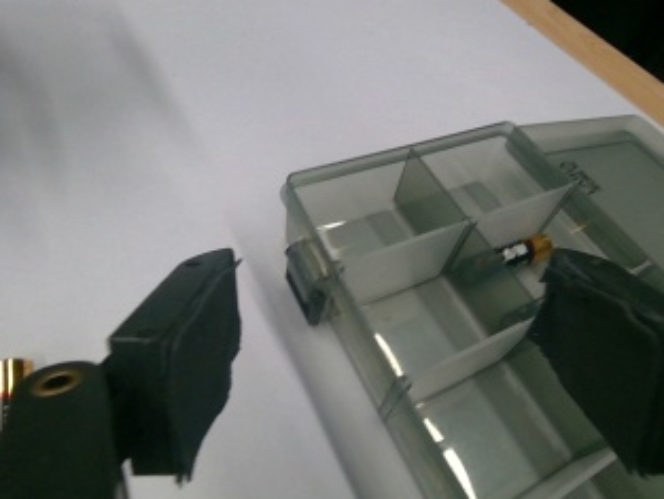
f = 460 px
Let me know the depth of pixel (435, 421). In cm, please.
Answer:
approx. 18.2 centimetres
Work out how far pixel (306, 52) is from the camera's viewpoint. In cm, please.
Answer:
approx. 32.8 centimetres
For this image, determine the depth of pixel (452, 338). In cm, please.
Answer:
approx. 20.7 centimetres
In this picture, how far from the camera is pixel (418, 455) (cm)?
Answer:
approx. 15.0 centimetres
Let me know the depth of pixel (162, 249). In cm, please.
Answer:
approx. 21.7 centimetres
